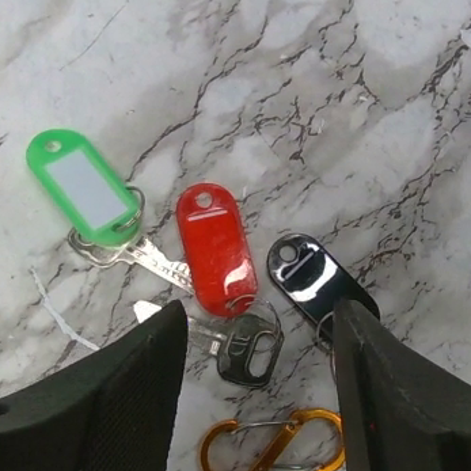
(1) If the red clip at pixel [206, 212] is struck on the side facing toward the green tag at pixel [105, 211], which way does it get knocked from the camera's view, left or right?
Solution: right
(2) To widen the gap between the red clip at pixel [206, 212] and the green tag at pixel [105, 211] by moving only the red clip at pixel [206, 212], should it be shoved right or left in the image?
Solution: right
(3) Moving the silver key at pixel [140, 253] away from the photo's centre by pulling: which side is the puller on, left or right?
Solution: left
